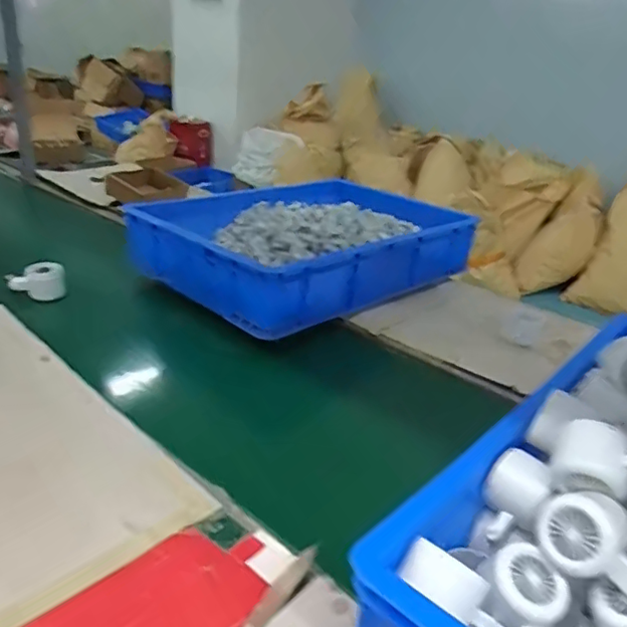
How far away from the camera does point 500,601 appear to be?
441 mm

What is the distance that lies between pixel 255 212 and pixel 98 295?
36.1 centimetres

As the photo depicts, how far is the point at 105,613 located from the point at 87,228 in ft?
3.690

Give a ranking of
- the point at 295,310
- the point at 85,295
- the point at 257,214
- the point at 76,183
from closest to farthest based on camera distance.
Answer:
the point at 295,310
the point at 85,295
the point at 257,214
the point at 76,183

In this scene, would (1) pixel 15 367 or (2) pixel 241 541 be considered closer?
(2) pixel 241 541

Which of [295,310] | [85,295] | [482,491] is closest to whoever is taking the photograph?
[482,491]

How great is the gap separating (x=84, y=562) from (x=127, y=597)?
0.192ft

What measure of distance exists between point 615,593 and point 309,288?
59.7 centimetres

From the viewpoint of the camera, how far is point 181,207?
45.30 inches

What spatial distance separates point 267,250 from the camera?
1100 mm

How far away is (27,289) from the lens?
1.024 metres

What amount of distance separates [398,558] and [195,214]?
87.1cm

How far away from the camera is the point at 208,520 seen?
58.8 centimetres

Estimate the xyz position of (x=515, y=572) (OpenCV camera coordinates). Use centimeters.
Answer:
(15.0, 19.2, 44.4)

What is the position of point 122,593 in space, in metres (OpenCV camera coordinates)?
(-0.164, 0.239, 0.511)

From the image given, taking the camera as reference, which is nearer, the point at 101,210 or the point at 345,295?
the point at 345,295

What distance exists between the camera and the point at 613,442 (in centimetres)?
46.9

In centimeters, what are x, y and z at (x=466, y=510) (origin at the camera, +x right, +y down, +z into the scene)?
(13.4, 17.3, 52.2)

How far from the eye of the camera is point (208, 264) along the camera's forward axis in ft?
3.068

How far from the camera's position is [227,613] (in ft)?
1.630

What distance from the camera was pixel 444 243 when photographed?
1.169 metres

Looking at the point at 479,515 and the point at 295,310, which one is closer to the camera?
the point at 479,515

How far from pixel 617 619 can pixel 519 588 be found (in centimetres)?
6.7
